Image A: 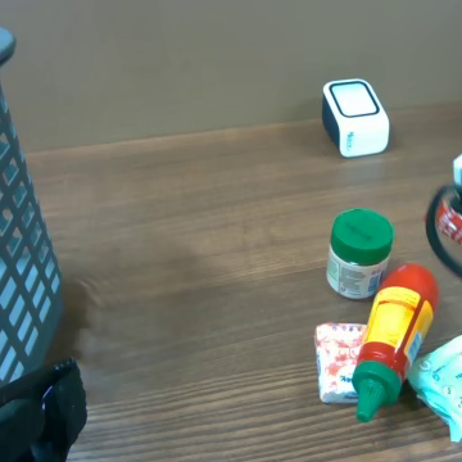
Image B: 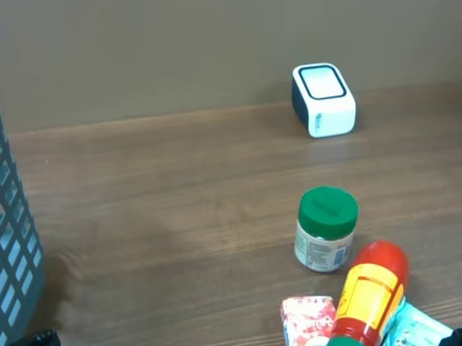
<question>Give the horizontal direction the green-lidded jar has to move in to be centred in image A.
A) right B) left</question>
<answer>B) left</answer>
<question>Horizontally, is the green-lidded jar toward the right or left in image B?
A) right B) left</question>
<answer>A) right</answer>
